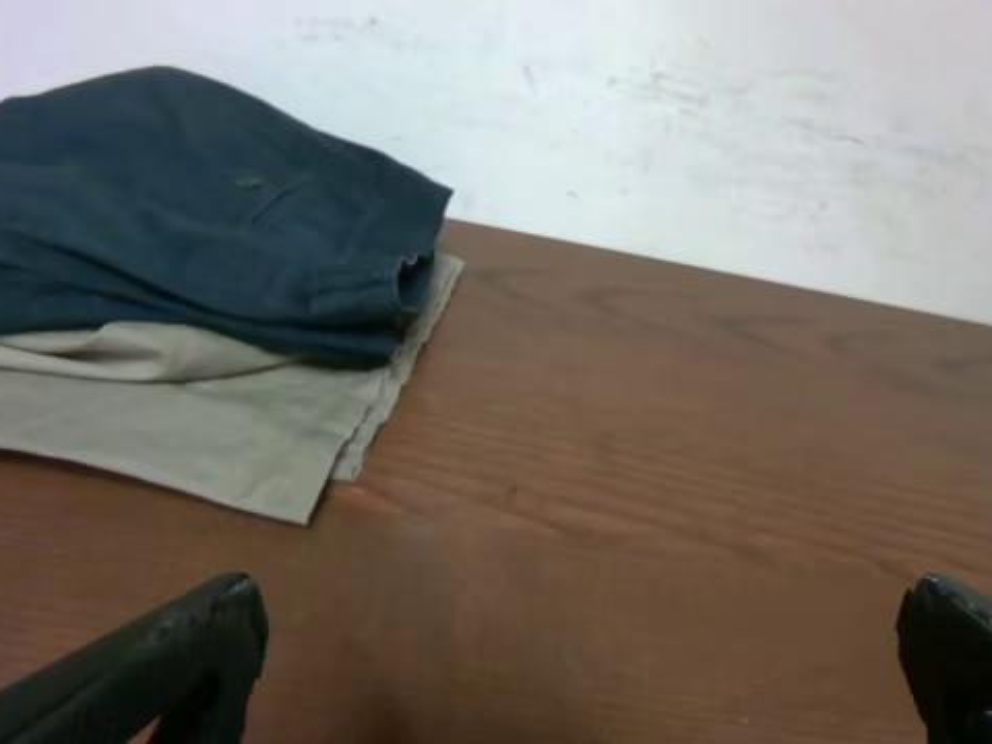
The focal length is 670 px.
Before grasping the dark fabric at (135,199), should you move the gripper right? no
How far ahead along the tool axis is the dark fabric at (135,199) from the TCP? 26 cm
